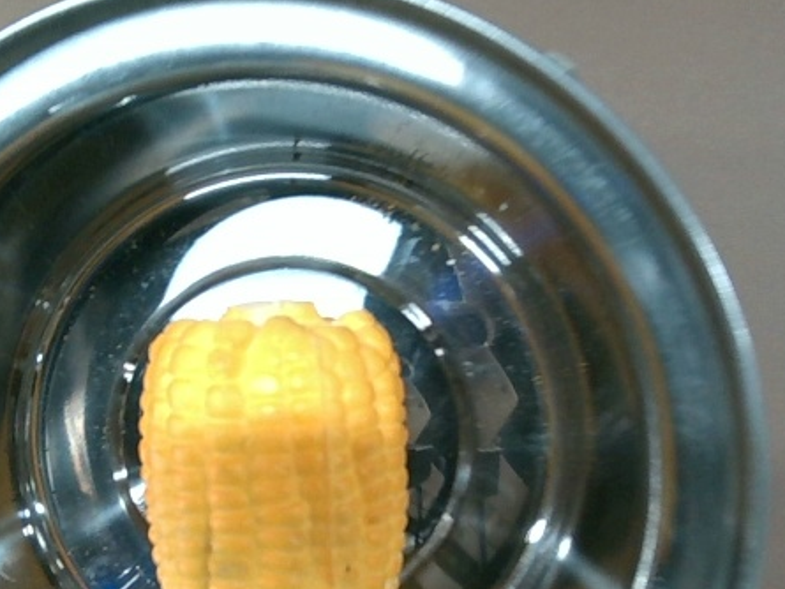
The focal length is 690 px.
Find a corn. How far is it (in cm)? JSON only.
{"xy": [270, 404], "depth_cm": 11.0}
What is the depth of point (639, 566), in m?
0.171
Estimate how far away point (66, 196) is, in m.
0.188
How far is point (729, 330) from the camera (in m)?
0.150
